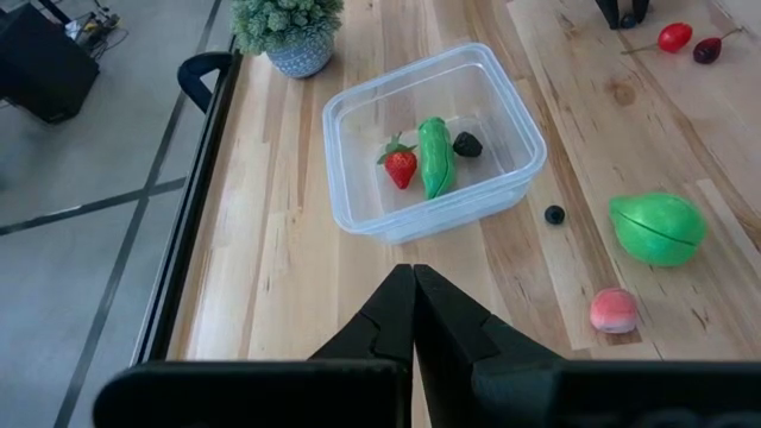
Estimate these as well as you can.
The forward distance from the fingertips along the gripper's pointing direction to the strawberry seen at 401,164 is 0.263 metres.
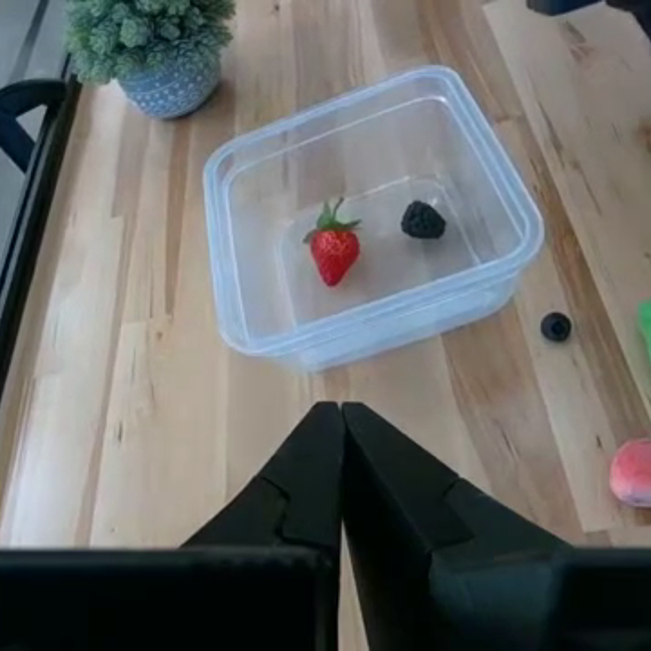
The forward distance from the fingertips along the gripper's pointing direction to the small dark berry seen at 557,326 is 0.194 metres.
